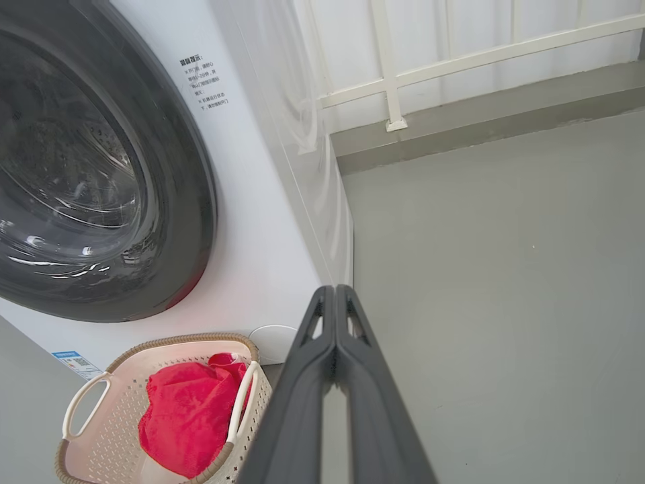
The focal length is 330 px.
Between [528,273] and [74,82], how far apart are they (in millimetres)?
727

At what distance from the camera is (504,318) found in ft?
1.823

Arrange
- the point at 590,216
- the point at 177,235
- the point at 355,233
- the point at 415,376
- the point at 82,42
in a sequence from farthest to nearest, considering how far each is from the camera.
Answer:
the point at 355,233, the point at 590,216, the point at 415,376, the point at 177,235, the point at 82,42

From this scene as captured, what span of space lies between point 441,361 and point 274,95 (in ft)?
1.516

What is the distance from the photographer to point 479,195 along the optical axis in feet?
2.867

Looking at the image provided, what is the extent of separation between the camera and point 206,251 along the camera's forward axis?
0.408 m

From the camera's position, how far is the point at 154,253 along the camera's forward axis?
0.419 m

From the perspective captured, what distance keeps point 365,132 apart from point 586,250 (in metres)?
0.852

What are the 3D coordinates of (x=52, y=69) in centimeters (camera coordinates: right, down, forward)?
(-26.4, -16.9, 32.6)

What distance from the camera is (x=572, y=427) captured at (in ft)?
1.293

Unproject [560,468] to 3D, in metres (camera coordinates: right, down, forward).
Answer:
(0.284, 0.270, 0.364)

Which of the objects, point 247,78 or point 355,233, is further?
point 355,233

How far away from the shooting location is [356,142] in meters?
1.241

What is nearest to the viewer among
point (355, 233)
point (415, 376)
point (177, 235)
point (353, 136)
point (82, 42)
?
point (82, 42)

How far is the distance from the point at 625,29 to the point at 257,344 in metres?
1.405

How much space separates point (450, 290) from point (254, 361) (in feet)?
1.319

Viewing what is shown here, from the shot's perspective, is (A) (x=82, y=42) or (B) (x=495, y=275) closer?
(A) (x=82, y=42)

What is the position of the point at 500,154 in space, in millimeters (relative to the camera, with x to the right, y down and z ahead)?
(537, -266, 1016)

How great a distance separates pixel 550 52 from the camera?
3.635ft

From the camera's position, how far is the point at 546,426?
15.94 inches

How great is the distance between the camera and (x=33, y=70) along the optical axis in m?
0.334

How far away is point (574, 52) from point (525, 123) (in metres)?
0.314

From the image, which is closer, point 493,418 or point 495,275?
point 493,418
